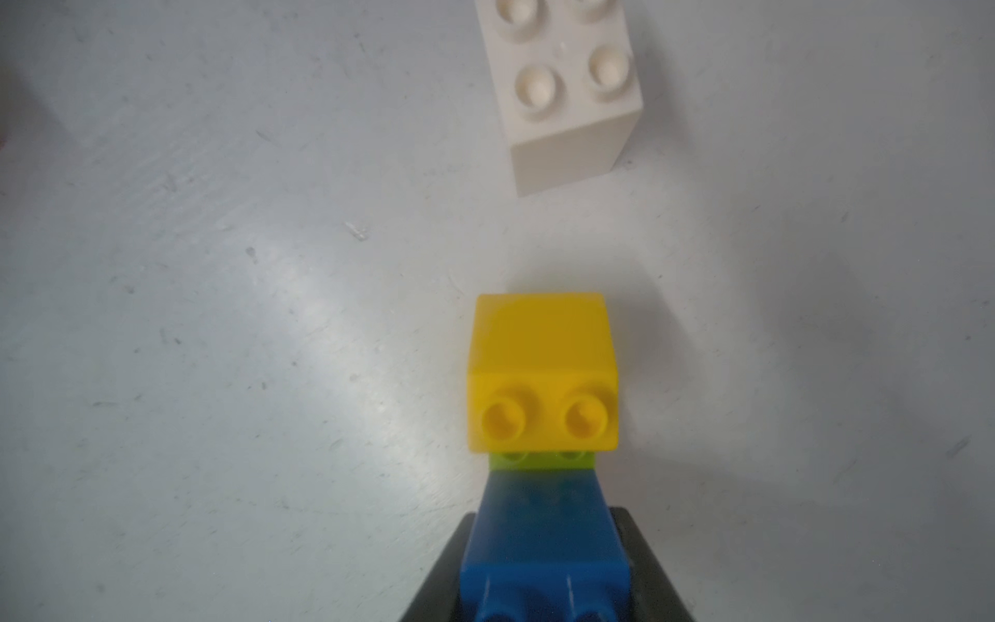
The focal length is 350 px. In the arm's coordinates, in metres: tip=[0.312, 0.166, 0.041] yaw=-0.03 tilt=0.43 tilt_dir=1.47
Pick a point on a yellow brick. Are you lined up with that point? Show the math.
Yellow brick: pixel (541, 372)
Spot straight below the gripper: (524, 519)
Gap right in the image ≈ 0.003 m
Gap up in the image ≈ 0.040 m
Image right, in the arm's axes = (cos(yaw), sin(yaw)) = (cos(-0.03), sin(-0.03)) = (1.000, -0.030)
Image up, in the arm's axes = (-sin(yaw), cos(yaw)) = (0.030, 1.000)
Move = gap right × image right + gap up × image up = 0.003 × (1.000, -0.030) + 0.040 × (0.030, 1.000) = (0.004, 0.040) m
New position = tip + move = (0.312, 0.166) + (0.004, 0.040) = (0.316, 0.206) m
Length of the move = √(0.004² + 0.040²) = 0.040 m
Lined up (within 0.02 m)? 0.040 ≥ 0.02, so no
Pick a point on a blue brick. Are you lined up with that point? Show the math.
Blue brick: pixel (543, 543)
Spot straight below the gripper: (524, 519)
Gap right in the image ≈ 0.002 m
Gap up in the image ≈ 0.010 m, after correcting for the viewing angle (in raw pixels, the point is below the landing spot)
Image right, in the arm's axes = (cos(yaw), sin(yaw)) = (cos(-0.03), sin(-0.03)) = (1.000, -0.030)
Image up, in the arm's axes = (-sin(yaw), cos(yaw)) = (0.030, 1.000)
Move = gap right × image right + gap up × image up = 0.002 × (1.000, -0.030) + 0.010 × (0.030, 1.000) = (0.002, 0.010) m
New position = tip + move = (0.312, 0.166) + (0.002, 0.010) = (0.314, 0.176) m
Length of the move = √(0.002² + 0.010²) = 0.010 m
Lined up (within 0.02 m)? 0.010 < 0.02, so yes
